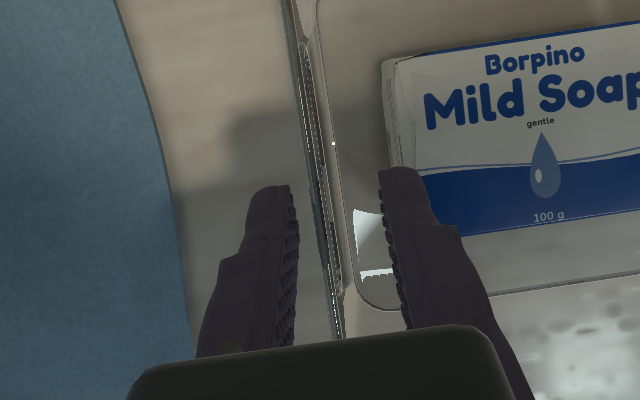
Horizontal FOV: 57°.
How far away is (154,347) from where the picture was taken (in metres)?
0.231

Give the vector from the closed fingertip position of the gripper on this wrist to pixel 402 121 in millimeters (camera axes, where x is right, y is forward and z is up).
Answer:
(21, 18, 26)

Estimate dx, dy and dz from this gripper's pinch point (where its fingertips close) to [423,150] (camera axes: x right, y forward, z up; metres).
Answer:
(0.028, 0.019, 0.017)

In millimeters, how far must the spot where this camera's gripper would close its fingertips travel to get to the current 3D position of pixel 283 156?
62

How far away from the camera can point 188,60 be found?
0.714ft

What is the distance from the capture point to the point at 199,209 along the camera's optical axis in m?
0.227

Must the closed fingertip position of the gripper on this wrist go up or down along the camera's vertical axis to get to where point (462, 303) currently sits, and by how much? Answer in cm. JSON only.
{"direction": "down", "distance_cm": 1.7}

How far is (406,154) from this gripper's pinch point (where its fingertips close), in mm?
34

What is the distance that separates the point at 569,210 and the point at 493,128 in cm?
3.7

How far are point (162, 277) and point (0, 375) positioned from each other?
77 mm

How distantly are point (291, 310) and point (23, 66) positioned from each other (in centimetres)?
15.1

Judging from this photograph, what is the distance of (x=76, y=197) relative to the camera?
0.726 feet

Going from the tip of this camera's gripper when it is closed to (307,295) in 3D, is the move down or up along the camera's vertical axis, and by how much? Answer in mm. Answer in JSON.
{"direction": "down", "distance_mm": 37}

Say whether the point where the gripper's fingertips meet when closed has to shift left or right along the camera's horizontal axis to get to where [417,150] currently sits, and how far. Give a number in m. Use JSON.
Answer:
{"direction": "right", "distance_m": 0.026}

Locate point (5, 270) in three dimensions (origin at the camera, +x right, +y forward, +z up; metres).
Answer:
(-0.121, 0.225, -0.027)

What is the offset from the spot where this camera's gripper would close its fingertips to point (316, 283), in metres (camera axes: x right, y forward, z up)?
(-0.006, 0.065, -0.032)

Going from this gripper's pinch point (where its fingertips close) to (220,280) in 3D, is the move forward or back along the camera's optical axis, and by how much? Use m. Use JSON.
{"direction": "back", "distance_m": 0.044}

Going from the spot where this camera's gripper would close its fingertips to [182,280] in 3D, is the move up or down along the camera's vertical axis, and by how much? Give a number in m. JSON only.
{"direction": "down", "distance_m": 0.030}

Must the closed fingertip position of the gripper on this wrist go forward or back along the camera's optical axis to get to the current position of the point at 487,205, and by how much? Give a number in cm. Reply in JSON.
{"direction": "forward", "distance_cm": 2.2}

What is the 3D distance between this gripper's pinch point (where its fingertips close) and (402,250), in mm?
48
